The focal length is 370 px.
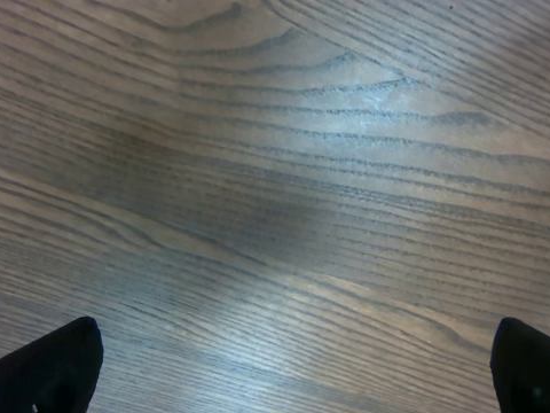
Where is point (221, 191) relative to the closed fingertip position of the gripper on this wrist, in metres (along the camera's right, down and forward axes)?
(-0.032, -0.043, 0.114)

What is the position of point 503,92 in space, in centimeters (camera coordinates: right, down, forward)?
(13.0, -6.5, 20.4)

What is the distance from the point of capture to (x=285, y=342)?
0.768 feet

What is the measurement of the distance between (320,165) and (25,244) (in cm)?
17.0

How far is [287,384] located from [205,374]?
2.09 inches

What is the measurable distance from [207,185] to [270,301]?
80 mm

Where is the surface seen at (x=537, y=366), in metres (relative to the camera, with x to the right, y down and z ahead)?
(0.051, 0.031, 0.069)

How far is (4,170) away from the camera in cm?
20.0

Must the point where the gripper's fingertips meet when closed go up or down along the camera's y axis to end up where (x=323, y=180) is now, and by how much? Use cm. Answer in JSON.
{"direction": "up", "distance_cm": 4.9}

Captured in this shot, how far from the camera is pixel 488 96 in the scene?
204mm

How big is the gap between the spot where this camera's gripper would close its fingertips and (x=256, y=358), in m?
0.15

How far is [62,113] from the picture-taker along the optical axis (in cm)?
19.5

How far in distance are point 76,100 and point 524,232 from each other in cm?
27.0

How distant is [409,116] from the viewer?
205 mm

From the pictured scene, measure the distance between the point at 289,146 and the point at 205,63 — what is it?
0.199ft

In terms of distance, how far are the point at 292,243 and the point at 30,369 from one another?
156 millimetres

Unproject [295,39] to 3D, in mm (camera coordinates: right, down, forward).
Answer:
(11, -86, 192)

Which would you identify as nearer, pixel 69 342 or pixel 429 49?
pixel 69 342

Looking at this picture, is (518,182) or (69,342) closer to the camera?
(69,342)

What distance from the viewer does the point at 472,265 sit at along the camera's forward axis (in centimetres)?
22.9

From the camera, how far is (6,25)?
0.606ft

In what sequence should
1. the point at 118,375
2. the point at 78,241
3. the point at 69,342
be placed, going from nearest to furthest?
the point at 69,342 < the point at 78,241 < the point at 118,375

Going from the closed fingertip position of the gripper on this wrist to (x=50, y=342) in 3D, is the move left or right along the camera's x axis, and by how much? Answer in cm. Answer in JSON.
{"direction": "left", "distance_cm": 5.1}

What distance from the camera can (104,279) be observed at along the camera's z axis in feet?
0.71

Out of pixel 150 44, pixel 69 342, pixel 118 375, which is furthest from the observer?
pixel 118 375

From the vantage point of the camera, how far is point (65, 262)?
214 millimetres

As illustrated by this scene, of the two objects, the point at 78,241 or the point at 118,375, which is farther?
the point at 118,375
